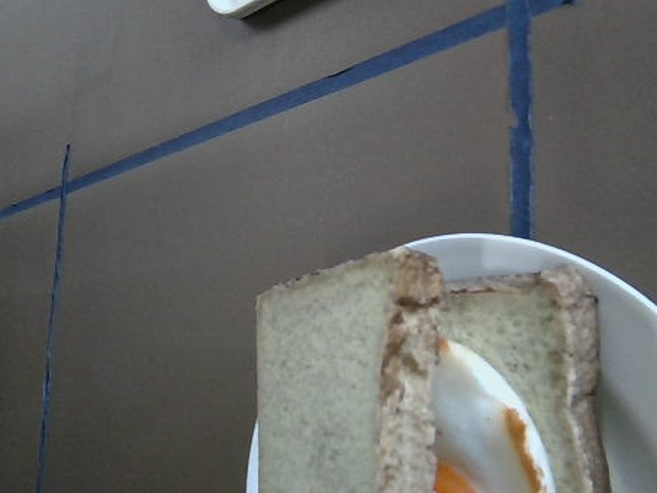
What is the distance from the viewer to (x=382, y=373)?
15.8 cm

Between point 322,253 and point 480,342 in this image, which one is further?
point 322,253

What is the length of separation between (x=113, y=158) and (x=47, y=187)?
0.11m

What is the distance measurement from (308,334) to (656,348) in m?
0.10

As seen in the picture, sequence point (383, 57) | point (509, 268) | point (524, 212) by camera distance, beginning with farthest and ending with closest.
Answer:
1. point (383, 57)
2. point (524, 212)
3. point (509, 268)

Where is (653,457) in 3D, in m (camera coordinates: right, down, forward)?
(0.094, 0.061, 0.190)

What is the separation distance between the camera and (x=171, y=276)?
41.8 cm

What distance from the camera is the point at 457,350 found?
206mm

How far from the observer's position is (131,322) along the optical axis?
0.44 metres

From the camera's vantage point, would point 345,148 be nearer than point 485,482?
No

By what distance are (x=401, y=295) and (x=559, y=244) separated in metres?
0.11

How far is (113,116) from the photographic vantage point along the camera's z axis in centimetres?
50.2

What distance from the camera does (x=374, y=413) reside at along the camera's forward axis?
0.16m

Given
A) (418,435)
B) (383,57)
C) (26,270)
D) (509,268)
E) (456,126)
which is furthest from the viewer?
(26,270)

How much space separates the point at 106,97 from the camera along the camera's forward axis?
0.52 meters

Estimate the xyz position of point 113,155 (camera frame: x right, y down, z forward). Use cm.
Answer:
(-15.7, -6.6, 49.4)

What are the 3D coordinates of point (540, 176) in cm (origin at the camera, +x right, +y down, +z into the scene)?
(7.9, -2.6, 25.2)

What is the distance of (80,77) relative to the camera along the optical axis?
554 mm

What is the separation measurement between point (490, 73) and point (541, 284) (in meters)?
0.12

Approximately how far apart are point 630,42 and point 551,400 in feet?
0.43

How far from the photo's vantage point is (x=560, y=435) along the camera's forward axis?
0.629 feet

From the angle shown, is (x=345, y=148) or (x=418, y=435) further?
(x=345, y=148)
